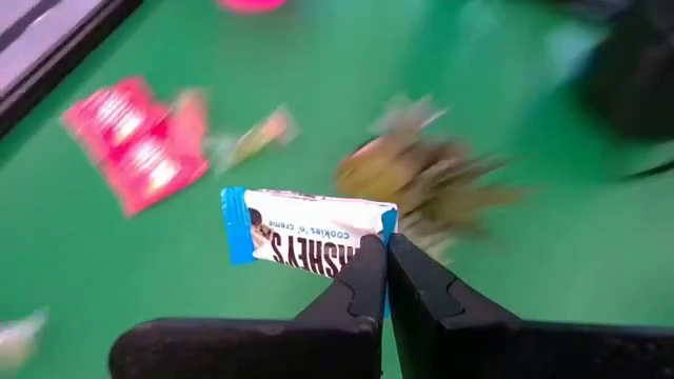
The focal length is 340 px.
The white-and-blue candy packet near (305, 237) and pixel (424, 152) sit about 6.7 in from each other.
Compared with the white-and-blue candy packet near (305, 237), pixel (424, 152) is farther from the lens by 5.6 in.
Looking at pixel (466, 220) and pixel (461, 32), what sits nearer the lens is pixel (466, 220).
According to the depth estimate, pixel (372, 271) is 3.1 in from the camera.
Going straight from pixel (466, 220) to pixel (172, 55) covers 14.4 in.
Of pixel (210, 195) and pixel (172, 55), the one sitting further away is pixel (172, 55).
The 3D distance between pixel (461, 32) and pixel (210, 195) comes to 15.2 in.
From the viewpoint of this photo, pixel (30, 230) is 11.7 in away.
